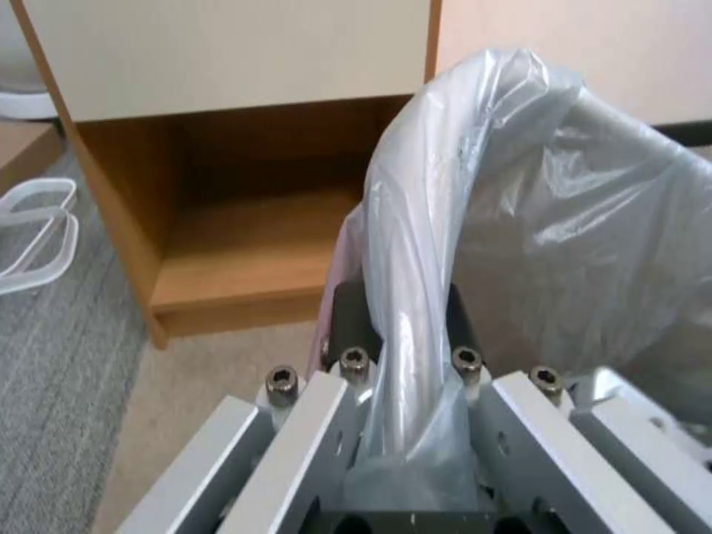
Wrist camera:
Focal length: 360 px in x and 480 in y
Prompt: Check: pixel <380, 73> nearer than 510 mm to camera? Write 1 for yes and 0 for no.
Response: 1

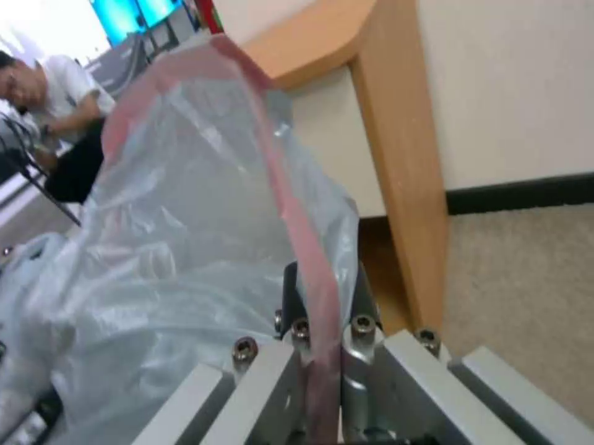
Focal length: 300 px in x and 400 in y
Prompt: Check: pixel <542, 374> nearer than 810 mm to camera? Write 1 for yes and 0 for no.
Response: 1

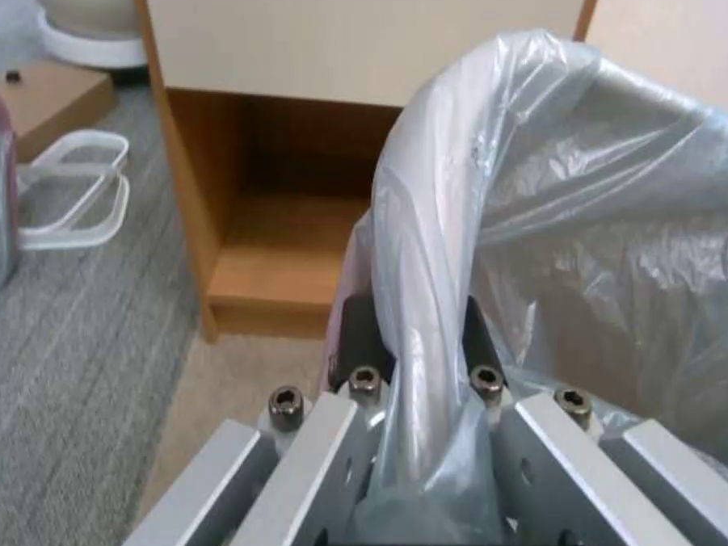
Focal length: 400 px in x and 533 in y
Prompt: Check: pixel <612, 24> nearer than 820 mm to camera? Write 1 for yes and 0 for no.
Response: 1

